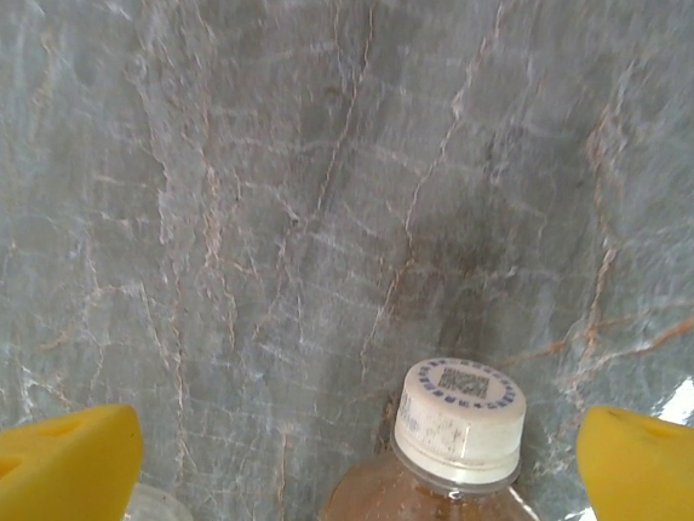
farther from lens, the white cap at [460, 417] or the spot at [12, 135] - the spot at [12, 135]
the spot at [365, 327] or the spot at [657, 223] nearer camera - the spot at [657, 223]
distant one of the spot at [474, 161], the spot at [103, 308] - the spot at [103, 308]
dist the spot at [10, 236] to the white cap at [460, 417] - 0.212 metres
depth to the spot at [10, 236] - 0.214 metres
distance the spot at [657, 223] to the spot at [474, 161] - 0.051 metres
